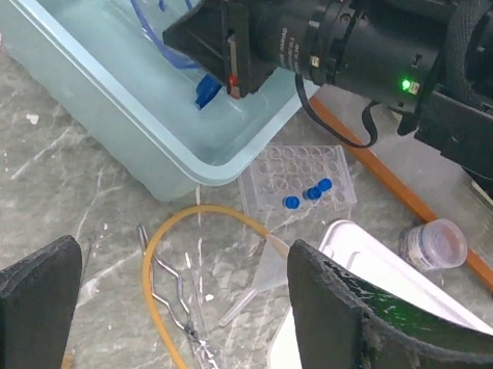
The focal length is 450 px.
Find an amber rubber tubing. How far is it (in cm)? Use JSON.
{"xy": [148, 262], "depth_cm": 44.6}
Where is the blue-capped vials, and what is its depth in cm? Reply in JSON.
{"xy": [309, 192], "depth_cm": 45.5}
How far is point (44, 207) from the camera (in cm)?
43.7
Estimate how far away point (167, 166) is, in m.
0.385
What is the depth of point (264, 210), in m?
0.520
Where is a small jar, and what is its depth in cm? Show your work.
Position in the image: (432, 244)
Opposite edges: (406, 256), (464, 237)
Size in the image = sqrt((464 - 406)^2 + (256 - 237)^2) = 61 px
Real size ≈ 7.2 cm
Depth = focal length * real size / size in the image = 450 * 7.2 / 61 = 53.1 cm
